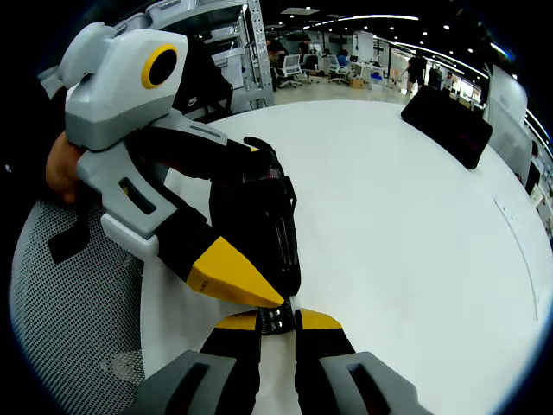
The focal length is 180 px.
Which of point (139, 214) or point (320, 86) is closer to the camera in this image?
point (139, 214)

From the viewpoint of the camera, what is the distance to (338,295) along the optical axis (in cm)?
13.1

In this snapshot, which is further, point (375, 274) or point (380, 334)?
point (375, 274)

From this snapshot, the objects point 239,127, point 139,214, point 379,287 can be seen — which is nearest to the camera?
point 139,214

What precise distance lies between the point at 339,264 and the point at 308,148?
17.3cm

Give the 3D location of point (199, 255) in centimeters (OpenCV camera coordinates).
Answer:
(-3.4, 1.6, 7.3)

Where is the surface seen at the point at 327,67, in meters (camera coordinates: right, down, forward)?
(1.083, -3.372, 2.918)

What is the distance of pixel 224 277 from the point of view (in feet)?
0.249

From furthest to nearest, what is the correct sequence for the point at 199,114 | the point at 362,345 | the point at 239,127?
the point at 199,114
the point at 239,127
the point at 362,345

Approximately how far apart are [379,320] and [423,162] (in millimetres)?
253

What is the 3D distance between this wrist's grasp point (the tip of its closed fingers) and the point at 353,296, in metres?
0.056

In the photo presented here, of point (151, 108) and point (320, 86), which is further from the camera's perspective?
point (320, 86)

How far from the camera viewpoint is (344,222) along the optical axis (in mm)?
169

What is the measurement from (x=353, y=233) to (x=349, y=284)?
0.165 ft

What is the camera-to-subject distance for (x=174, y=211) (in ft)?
0.259

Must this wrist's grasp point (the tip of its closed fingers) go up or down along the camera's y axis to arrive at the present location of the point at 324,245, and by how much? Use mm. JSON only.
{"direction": "up", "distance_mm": 38}

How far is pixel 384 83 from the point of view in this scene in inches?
110.95

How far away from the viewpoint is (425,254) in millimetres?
135

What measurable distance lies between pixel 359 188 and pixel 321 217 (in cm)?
6.2

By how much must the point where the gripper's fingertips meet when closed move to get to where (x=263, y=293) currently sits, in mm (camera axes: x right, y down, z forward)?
(-11, -25, -41)

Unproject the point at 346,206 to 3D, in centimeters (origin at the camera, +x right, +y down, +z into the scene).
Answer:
(7.1, -1.4, 18.0)

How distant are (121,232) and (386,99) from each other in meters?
3.826

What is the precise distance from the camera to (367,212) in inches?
6.78

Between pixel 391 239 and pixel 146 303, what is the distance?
0.254m

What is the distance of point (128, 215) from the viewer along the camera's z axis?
62 millimetres

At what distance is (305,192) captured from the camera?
196mm

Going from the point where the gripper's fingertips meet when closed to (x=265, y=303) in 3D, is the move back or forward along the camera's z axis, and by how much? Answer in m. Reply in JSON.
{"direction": "back", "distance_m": 0.038}
